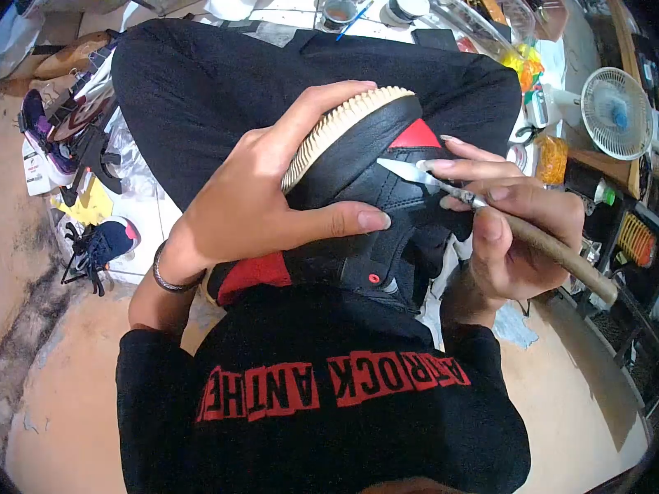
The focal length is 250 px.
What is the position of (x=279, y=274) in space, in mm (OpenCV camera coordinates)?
(-41, 23, 206)

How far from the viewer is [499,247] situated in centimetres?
10.0

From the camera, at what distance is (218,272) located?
0.215 metres

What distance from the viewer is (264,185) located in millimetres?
140

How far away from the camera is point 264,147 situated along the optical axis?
134 millimetres

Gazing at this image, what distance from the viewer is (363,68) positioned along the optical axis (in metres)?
0.262

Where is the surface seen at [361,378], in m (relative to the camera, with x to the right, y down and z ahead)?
(0.028, 0.111, 0.191)

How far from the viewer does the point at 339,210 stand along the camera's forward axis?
143mm

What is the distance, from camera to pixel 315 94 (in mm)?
129

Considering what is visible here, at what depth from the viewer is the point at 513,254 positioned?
12.2 cm

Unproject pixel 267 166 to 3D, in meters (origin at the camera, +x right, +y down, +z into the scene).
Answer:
(-0.035, -0.046, 0.137)

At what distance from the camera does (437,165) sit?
0.430 feet

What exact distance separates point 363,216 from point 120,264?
26.63 inches
